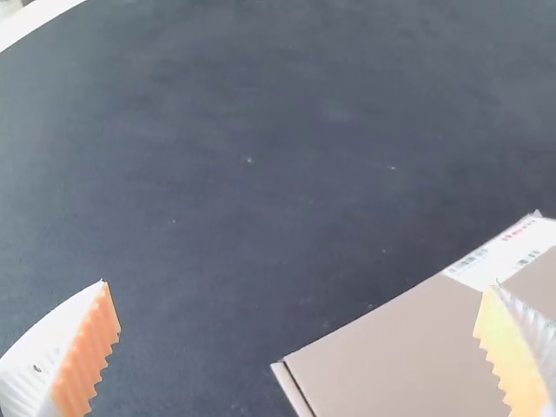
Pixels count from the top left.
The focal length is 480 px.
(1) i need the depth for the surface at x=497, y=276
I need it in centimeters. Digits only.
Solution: 23.7
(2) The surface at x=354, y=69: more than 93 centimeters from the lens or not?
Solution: no
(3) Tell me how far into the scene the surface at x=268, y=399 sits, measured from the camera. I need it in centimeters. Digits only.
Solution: 30.0
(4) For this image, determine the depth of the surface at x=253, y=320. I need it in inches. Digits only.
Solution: 13.0
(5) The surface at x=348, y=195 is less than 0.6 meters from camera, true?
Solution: yes
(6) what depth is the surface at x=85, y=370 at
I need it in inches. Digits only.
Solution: 4.0
